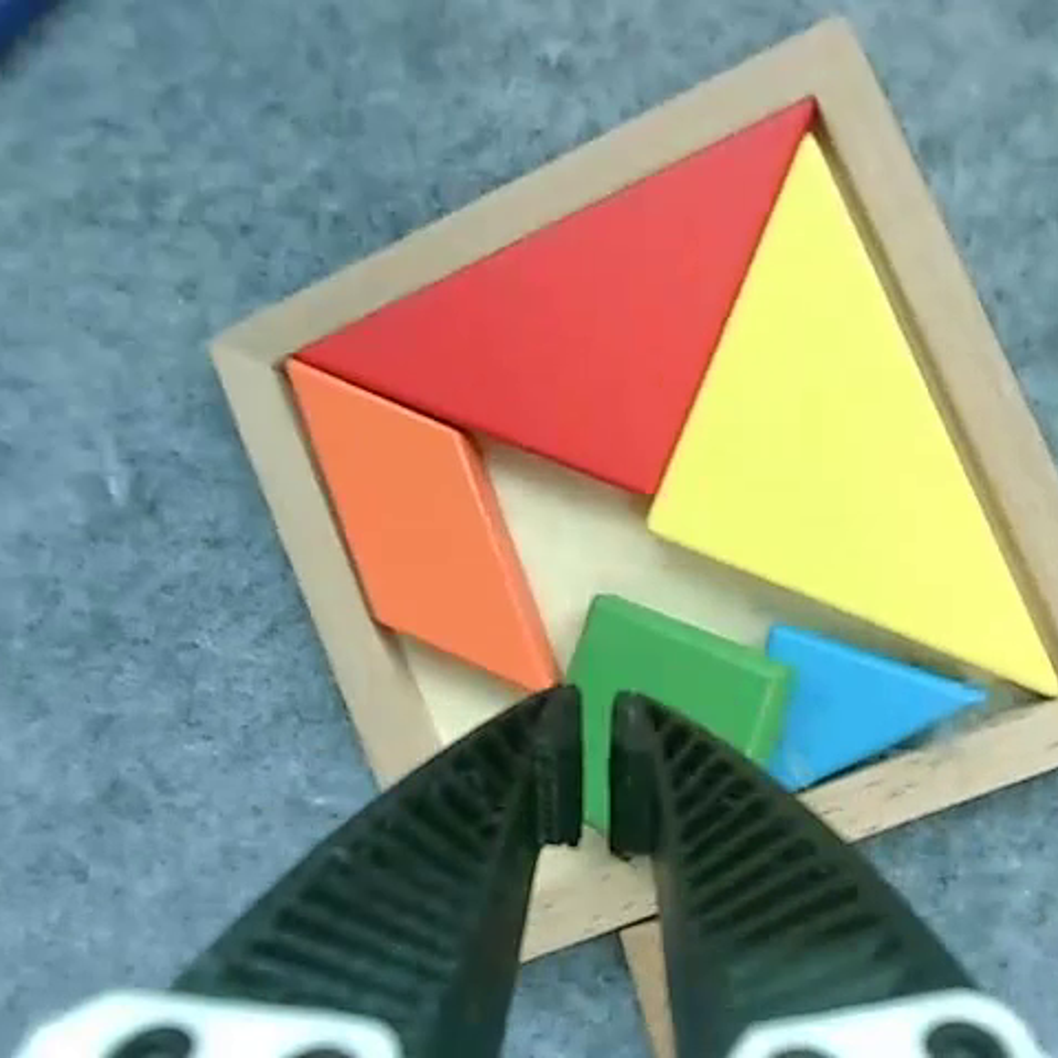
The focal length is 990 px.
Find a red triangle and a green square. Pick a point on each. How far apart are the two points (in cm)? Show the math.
Red triangle: at (563, 307), depth ≈ 16.4 cm
Green square: at (684, 673), depth ≈ 15.6 cm
Difference across the image ≈ 6.3 cm
Depth difference = 16.4 - 15.6 = 0.8 cm
Distance = √(difference across the image² + depth difference²) = √(6.3² + 0.8²) = 6.4 cm
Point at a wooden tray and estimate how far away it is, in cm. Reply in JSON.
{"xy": [924, 265], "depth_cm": 15.5}
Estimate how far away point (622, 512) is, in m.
0.169
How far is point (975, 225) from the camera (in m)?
0.162
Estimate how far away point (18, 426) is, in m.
0.193
